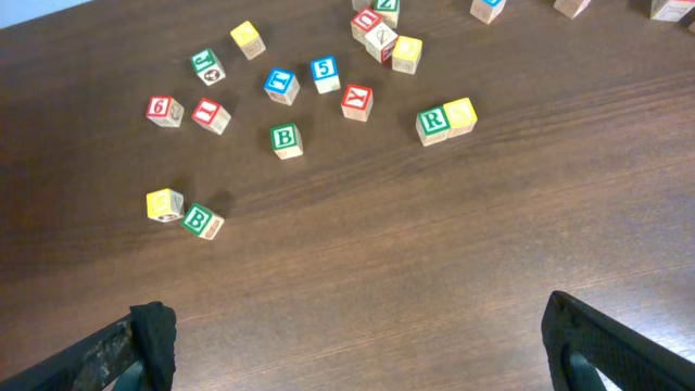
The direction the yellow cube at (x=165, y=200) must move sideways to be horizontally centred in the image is right.
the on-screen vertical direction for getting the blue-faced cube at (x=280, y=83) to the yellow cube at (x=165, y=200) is down
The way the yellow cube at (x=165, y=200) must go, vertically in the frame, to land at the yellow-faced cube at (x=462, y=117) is up.
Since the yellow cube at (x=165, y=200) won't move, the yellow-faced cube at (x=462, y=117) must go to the left in the image to meet it.
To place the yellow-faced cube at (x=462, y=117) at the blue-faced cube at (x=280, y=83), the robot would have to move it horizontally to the left in the image.
